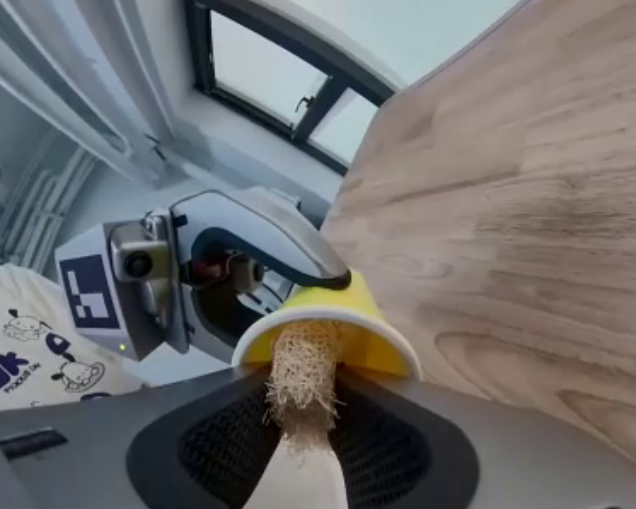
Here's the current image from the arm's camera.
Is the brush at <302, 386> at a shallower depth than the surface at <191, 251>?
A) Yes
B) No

A

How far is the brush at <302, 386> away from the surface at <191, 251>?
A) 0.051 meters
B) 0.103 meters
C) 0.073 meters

B

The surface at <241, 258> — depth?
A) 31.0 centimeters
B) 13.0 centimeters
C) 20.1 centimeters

C

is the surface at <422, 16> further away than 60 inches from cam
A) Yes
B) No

B

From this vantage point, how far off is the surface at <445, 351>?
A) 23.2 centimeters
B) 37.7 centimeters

A

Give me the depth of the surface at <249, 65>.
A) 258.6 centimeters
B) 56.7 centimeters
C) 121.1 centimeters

C

